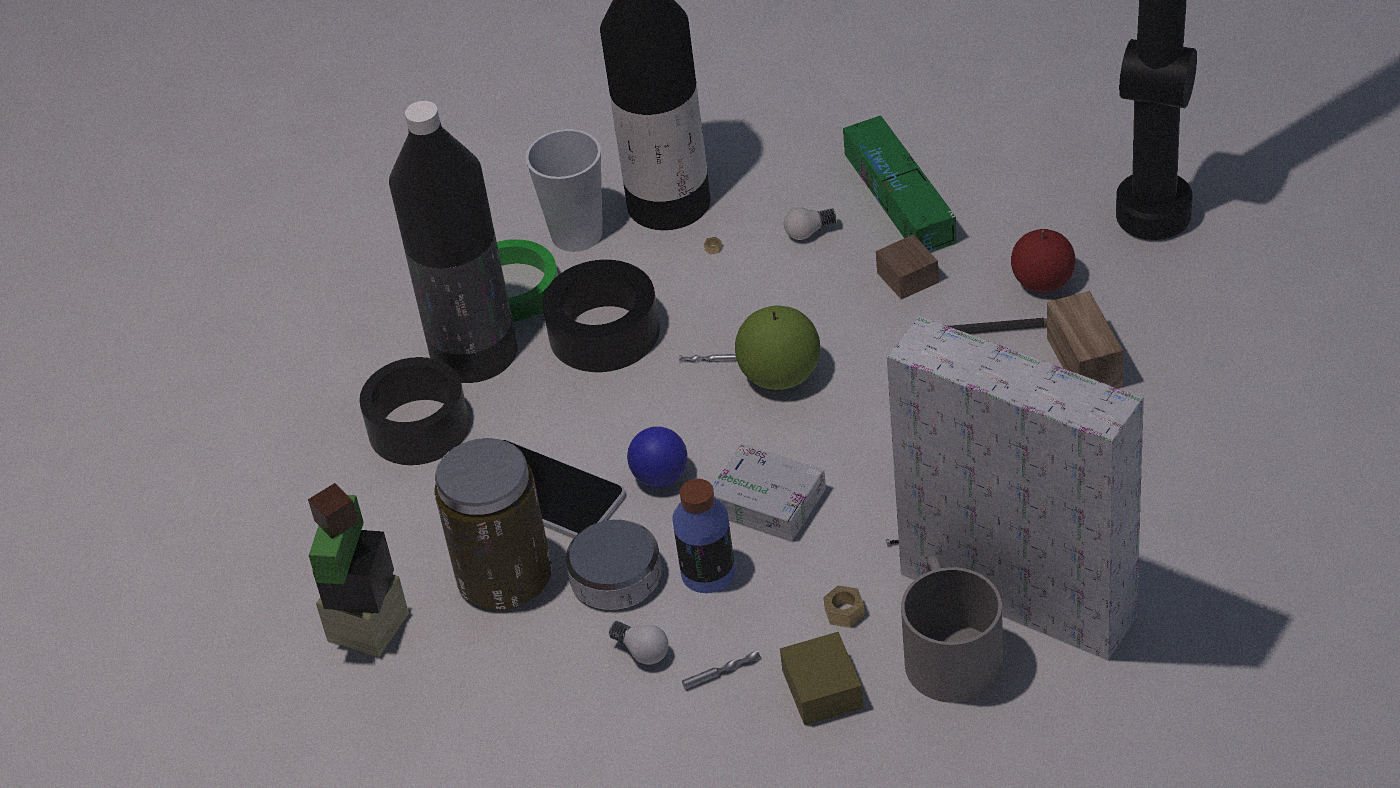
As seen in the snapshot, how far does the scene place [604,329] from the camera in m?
2.624

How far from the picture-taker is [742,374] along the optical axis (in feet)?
8.630

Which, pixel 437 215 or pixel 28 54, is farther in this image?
pixel 28 54

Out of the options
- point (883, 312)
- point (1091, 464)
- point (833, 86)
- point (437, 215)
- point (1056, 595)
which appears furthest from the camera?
point (833, 86)

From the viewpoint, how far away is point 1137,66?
8.452ft

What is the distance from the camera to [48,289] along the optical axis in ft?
9.239

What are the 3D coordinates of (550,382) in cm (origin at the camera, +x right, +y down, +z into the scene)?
(-14.7, -1.1, 264.8)

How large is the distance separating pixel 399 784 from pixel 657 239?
0.709m

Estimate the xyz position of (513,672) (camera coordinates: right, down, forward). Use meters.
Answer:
(-0.166, 0.248, 2.396)

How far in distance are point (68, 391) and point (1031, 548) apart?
101.2 centimetres

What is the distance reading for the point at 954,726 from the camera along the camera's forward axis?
2.308 metres

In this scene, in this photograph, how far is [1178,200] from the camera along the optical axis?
2.694 metres

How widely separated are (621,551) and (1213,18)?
981mm

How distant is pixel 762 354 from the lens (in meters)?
2.560

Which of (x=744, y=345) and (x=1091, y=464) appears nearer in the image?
(x=1091, y=464)

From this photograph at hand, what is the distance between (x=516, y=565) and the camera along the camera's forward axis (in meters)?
2.407

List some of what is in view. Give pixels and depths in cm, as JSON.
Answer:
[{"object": "bulb", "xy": [807, 221], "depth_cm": 273.6}, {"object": "block", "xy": [333, 510], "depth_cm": 231.8}]

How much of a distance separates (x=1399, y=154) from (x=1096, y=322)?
0.433m
